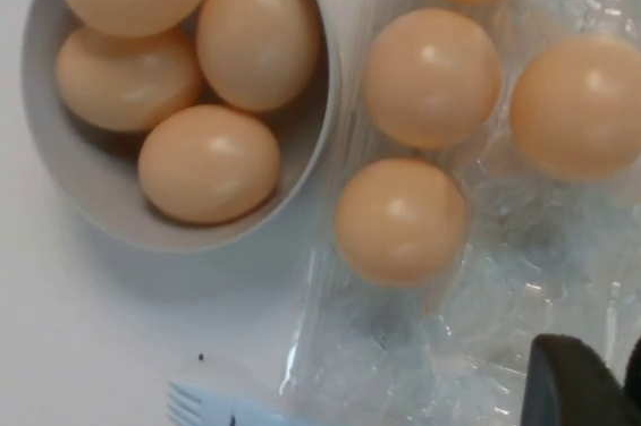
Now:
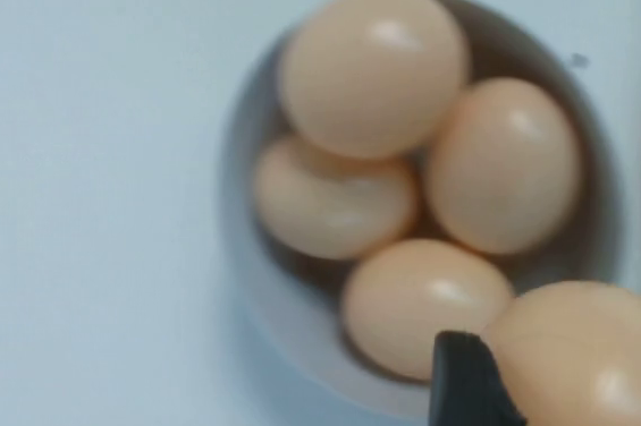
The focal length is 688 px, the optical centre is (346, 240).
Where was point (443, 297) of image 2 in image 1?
[218, 151]
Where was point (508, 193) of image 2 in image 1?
[257, 57]
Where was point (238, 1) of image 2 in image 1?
out of view
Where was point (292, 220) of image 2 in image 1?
[88, 98]
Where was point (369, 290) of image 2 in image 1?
[159, 152]
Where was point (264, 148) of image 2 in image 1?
[61, 38]
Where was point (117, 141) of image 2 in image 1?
out of view
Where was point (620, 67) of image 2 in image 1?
out of view
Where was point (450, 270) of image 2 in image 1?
[224, 128]
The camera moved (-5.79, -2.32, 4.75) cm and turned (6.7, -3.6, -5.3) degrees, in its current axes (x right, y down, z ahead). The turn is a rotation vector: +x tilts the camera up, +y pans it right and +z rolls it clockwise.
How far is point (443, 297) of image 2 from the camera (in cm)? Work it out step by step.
Same point in image 1: (218, 151)
Lens distortion: small
Without the rotation = (218, 151) rotated by (-6.7, 3.6, 5.3) degrees = (268, 223)
Disparity in x = 268 − 443 = -175 px
Pixels from centre = 268 − 346 = -78 px
Depth = (focal length × move right − pixels from centre × move ahead) ÷ disparity = (688 × (-5.79) − (-78) × 4.75) ÷ (-175) = (-3983.52 − (-370.5)) ÷ (-175) = -3613.02 ÷ (-175) = 20.6 cm
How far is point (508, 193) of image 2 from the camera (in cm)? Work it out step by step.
Same point in image 1: (257, 57)
Lens distortion: small
Without the rotation = (257, 57) rotated by (-6.7, 3.6, 5.3) degrees = (315, 136)
Disparity in x = 315 − 508 = -193 px
Pixels from centre = 315 − 346 = -31 px
Depth = (focal length × move right − pixels from centre × move ahead) ÷ disparity = (688 × (-5.79) − (-31) × 4.75) ÷ (-193) = (-3983.52 − (-147.25)) ÷ (-193) = -3836.27 ÷ (-193) = 19.9 cm
